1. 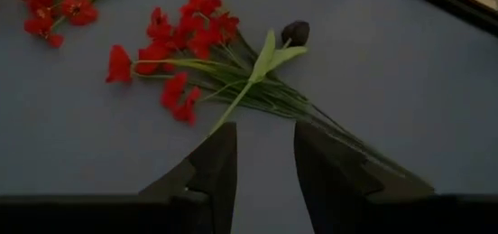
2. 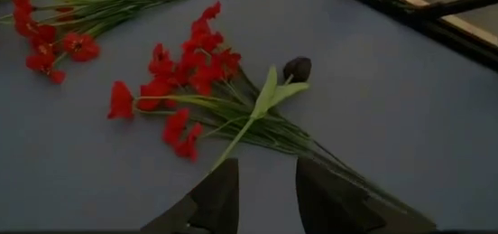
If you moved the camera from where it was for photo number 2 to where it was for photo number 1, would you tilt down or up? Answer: down
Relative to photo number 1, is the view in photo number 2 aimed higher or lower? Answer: higher
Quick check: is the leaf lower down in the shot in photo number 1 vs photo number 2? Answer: no
